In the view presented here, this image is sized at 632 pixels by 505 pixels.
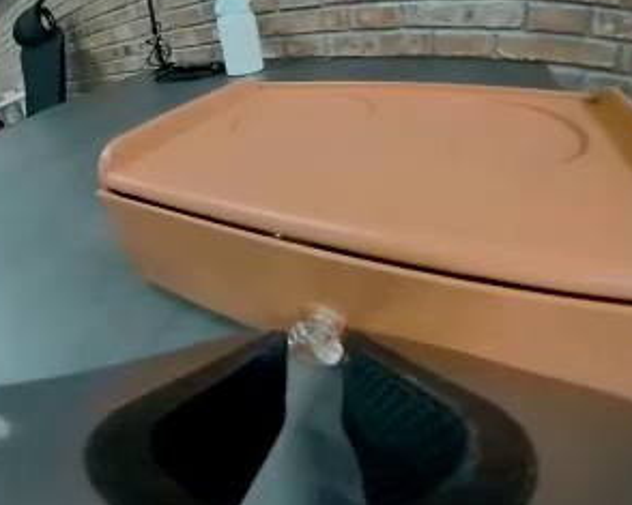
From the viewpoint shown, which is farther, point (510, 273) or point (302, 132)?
point (302, 132)

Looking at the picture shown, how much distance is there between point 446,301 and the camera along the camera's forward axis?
0.345 ft

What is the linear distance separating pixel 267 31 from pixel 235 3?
0.549 feet

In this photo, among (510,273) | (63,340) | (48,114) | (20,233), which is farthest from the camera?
(48,114)

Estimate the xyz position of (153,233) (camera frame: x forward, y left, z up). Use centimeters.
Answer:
(13.8, 7.3, 0.6)

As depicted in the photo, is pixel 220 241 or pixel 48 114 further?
pixel 48 114

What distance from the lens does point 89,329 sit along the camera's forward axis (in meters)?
0.169

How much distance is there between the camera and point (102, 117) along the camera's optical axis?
1.754 feet

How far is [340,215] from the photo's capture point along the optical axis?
10.9cm

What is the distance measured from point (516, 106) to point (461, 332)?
0.379 feet

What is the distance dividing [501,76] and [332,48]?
40.2 cm

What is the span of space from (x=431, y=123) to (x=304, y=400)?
13.6cm

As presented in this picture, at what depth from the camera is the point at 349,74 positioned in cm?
53.9

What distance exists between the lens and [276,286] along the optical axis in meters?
0.126

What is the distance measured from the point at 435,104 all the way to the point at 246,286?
0.414 ft

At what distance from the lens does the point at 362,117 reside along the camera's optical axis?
0.147m

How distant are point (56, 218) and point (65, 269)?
9.4cm

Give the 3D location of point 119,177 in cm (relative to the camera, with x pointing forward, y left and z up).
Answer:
(13.4, 9.2, 3.1)

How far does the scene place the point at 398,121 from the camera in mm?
140

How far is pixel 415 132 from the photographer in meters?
0.133

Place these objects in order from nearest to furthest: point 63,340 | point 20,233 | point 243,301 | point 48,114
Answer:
point 243,301 < point 63,340 < point 20,233 < point 48,114

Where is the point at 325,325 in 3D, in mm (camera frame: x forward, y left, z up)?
(122, -4, -27)

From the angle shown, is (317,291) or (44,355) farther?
(44,355)
